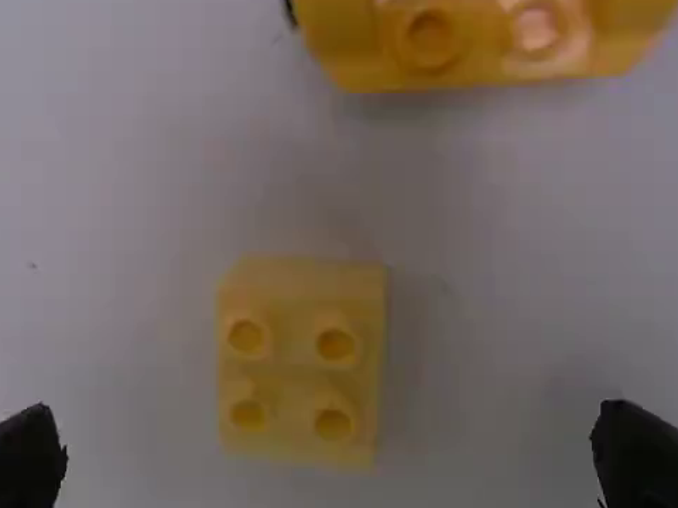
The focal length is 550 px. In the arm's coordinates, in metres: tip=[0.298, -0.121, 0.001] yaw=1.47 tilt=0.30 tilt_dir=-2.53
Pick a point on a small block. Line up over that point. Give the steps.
Small block: pixel (290, 377)
Where the gripper would land: (338, 407)
Gap right in the picture ≈ -0.009 m
Gap up in the picture ≈ 0.004 m
Picture right, in the arm's axes = (cos(yaw), sin(yaw)) = (cos(1.47), sin(1.47)) = (0.101, 0.995)
Picture up, in the arm's axes = (-sin(yaw), cos(yaw)) = (-0.995, 0.101)
Move = gap right × picture right + gap up × picture up = -0.009 × (0.101, 0.995) + 0.004 × (-0.995, 0.101) = (-0.005, -0.009) m
Target = tip + move = (0.298, -0.121) + (-0.005, -0.009) = (0.293, -0.130) m
Distance to move = √((-0.005)² + (-0.009)²) = 0.010 m
Lined up to begin with (within 0.02 m)? 0.010 < 0.02, so yes
